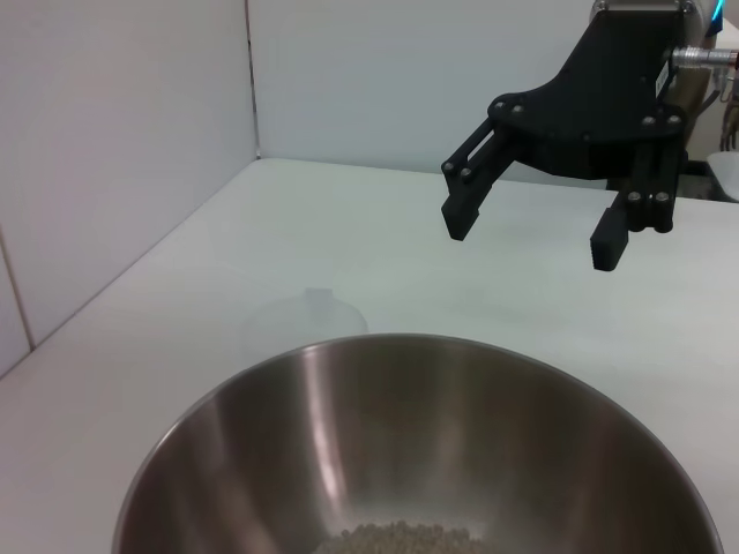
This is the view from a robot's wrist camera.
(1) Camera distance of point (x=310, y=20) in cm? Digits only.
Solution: 74.8
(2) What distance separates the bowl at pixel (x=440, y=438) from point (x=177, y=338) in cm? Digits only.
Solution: 23.6
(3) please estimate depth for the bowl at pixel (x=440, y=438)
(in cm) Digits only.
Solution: 37.0
